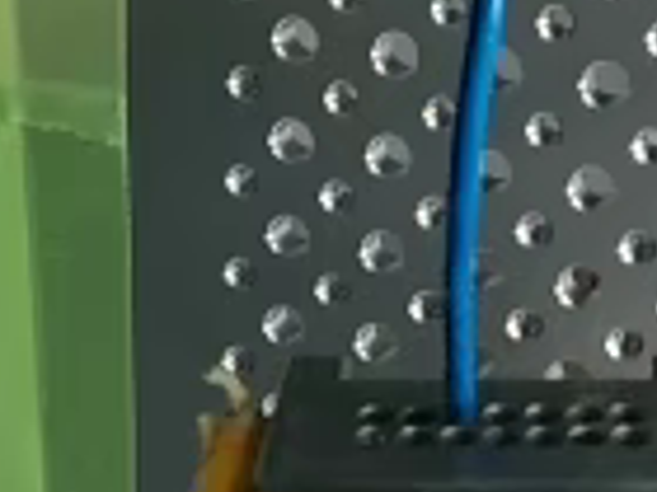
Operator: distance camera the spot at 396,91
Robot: About 0.267 m.
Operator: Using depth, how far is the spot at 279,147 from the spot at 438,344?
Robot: About 0.051 m.
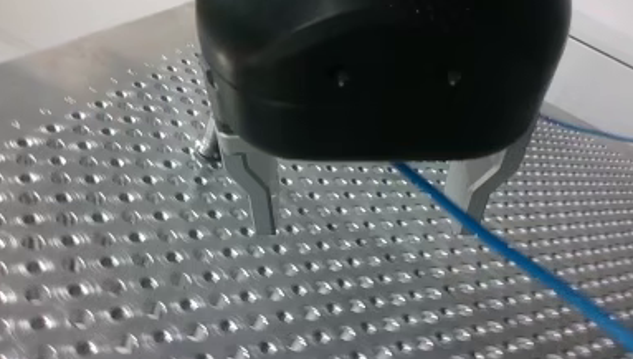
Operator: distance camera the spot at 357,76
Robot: About 0.080 m.
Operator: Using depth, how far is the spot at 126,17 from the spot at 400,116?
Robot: About 1.440 m.
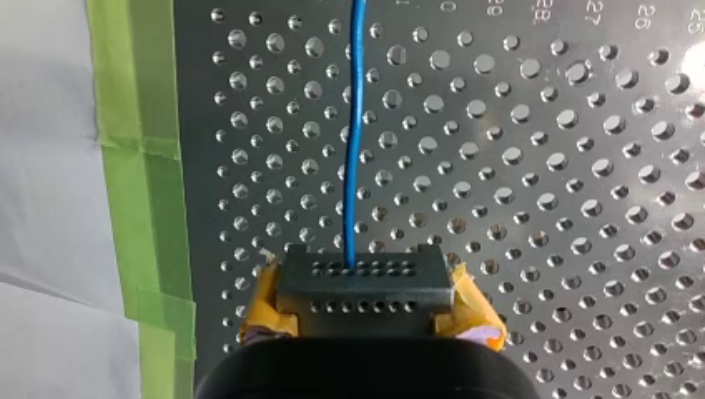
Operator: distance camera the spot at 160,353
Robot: About 0.342 m.
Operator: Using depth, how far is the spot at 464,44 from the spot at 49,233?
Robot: About 0.281 m.
